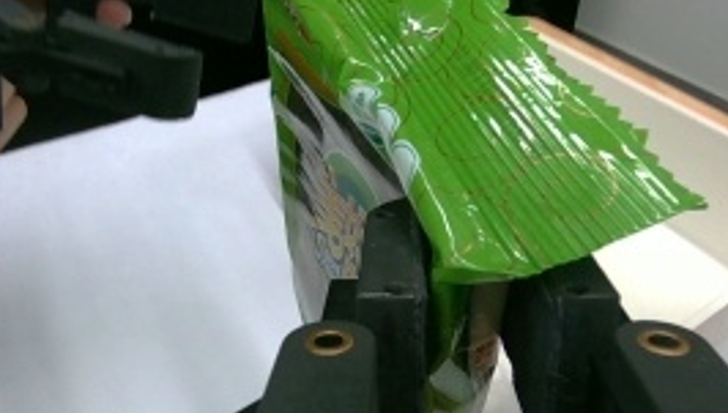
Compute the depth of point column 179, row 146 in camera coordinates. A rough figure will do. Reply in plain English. Depth: 49 cm.
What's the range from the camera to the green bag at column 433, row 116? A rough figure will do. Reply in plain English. 9 cm, roughly.
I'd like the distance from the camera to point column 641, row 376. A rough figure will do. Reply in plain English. It's 6 cm away.
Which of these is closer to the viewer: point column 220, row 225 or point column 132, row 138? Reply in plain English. Looks like point column 220, row 225.
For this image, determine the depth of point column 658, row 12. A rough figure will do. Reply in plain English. Close to 152 cm.
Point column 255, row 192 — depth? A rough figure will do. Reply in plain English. Approximately 44 cm.
